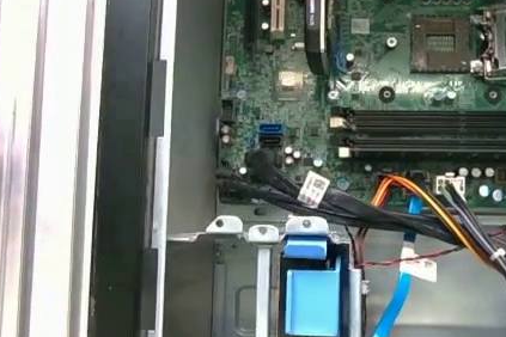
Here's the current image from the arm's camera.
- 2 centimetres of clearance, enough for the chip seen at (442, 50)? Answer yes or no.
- No
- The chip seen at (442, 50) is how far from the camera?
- About 34.0 centimetres from the camera.
